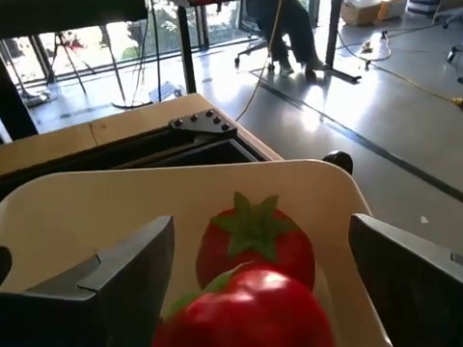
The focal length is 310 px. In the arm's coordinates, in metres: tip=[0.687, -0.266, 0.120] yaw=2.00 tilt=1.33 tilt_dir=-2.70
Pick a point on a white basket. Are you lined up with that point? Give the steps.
White basket: at (98, 217)
Spot straight below the gripper: (268, 273)
Error right in the image ~ -0.101 m
Error up in the image ~ 0.066 m
Image right, in the arm's axes = (cos(yaw), sin(yaw)) = (cos(2.00), sin(2.00)) = (-0.416, 0.909)
Image up, in the arm's axes = (-sin(yaw), cos(yaw)) = (-0.909, -0.416)
Move = error right * image right + error up * image up = -0.101 * (-0.416, 0.909) + 0.066 * (-0.909, -0.416) = (-0.018, -0.119) m
Goal = tip + move = (0.687, -0.266) + (-0.018, -0.119) = (0.669, -0.385) m
Length of the move = sqrt((-0.018)**2 + (-0.119)**2) = 0.120 m
Lined up (within 0.02 m)? 0.120 >= 0.02, so no
